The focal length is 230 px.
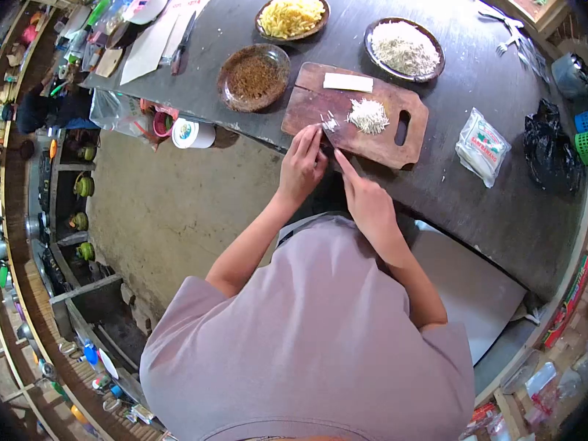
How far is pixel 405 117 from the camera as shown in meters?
0.391

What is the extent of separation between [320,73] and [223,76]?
9.55 inches

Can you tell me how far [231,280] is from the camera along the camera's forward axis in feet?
1.386

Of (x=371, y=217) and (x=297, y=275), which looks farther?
(x=371, y=217)

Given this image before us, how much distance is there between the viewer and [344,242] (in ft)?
1.315

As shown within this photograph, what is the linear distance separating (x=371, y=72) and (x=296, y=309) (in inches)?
18.70

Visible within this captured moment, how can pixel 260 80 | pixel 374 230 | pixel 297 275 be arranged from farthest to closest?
pixel 260 80
pixel 374 230
pixel 297 275

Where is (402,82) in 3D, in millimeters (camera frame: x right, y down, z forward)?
(234, -291, 374)

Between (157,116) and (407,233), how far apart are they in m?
1.734

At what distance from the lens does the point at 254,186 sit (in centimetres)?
149.4

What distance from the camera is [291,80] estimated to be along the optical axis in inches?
16.93

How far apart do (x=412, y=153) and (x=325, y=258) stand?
0.898ft

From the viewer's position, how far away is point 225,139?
1.513 meters

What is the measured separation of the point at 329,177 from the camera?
1.970 feet

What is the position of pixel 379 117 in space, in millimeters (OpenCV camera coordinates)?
(173, -207, 398)

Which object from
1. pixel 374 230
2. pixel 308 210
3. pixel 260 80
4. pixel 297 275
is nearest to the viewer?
pixel 297 275

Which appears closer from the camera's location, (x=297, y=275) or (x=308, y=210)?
(x=297, y=275)

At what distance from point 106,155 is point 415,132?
2.948m

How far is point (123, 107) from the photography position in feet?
3.631

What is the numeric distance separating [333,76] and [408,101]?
6.65 inches

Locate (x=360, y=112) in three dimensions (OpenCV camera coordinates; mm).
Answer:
(136, -217, 408)

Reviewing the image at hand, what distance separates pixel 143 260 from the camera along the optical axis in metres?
1.934

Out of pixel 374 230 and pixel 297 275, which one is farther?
pixel 374 230
